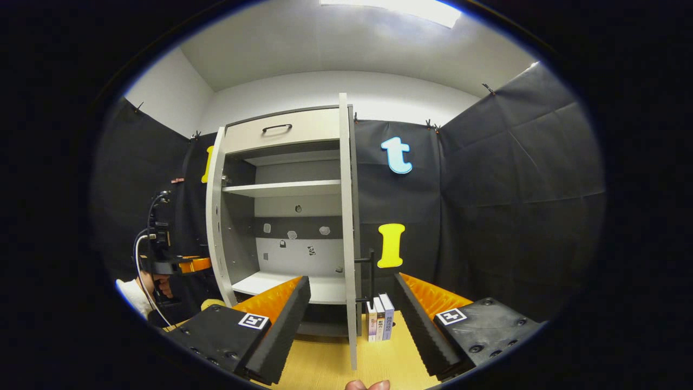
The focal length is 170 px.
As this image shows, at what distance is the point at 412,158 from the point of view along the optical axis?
82.1 cm

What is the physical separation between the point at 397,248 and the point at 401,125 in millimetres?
804

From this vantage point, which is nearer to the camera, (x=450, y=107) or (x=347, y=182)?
(x=347, y=182)

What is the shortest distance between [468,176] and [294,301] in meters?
0.888

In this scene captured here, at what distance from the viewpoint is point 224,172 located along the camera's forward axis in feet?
1.385

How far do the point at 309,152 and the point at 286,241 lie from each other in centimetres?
44.4

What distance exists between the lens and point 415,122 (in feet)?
2.738

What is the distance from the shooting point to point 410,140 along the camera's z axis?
82.0 centimetres

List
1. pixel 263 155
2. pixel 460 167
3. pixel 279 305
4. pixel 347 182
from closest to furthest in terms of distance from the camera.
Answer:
pixel 279 305
pixel 347 182
pixel 263 155
pixel 460 167

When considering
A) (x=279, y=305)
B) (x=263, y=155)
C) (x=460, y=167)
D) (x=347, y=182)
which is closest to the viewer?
(x=279, y=305)

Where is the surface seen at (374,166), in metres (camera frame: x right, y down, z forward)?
(0.143, -0.244, 0.822)

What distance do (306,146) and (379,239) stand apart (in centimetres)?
61.6

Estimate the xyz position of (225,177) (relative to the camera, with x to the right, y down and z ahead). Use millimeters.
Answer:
(-411, -118, 424)

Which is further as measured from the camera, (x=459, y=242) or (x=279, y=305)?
(x=459, y=242)

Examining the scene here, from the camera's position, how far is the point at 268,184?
435 millimetres

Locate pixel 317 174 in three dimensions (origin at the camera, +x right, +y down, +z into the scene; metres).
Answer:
(-0.120, -0.157, 0.653)

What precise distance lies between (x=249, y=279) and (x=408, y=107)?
55.96 inches

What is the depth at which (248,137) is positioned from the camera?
1.331ft

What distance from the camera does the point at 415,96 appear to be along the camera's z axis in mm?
844

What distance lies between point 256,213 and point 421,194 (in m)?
0.841

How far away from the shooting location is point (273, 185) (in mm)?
446

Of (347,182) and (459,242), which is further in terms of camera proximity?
(459,242)

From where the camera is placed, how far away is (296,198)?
2.247ft
